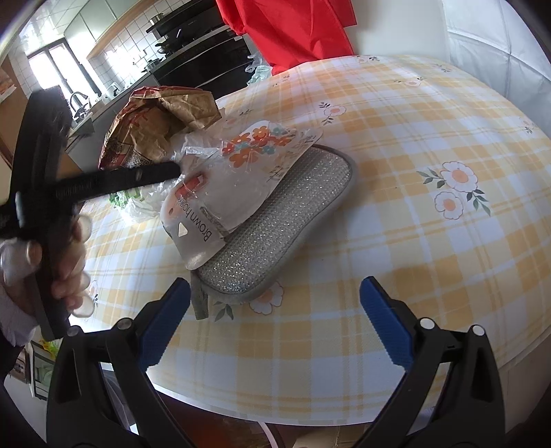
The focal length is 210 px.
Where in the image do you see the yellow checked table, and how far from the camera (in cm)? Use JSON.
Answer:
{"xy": [430, 241], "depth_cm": 11.7}

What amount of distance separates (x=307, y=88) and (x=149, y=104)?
26.1 cm

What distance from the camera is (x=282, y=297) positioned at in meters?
0.14

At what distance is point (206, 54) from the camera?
1.35m

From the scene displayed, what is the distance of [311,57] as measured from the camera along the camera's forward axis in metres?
0.40

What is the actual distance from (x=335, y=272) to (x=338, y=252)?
15mm

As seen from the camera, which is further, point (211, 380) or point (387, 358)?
point (211, 380)

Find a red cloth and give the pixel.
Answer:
(293, 31)

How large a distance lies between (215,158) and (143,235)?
0.14m

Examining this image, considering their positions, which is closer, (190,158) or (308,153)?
(308,153)

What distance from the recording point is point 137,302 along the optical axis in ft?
0.59

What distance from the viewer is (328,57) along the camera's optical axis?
386 millimetres

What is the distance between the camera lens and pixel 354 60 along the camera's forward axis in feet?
1.17

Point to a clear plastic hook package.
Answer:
[220, 186]

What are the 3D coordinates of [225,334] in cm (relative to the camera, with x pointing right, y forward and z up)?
(-3.6, 13.2, -8.1)

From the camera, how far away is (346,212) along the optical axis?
0.514 ft

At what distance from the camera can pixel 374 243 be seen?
13.4 centimetres

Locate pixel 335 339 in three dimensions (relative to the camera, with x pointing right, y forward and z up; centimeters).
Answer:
(3.5, 10.8, -7.0)

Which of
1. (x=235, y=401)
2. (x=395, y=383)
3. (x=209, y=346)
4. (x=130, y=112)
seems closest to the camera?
(x=395, y=383)

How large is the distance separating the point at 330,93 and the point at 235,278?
0.30 meters
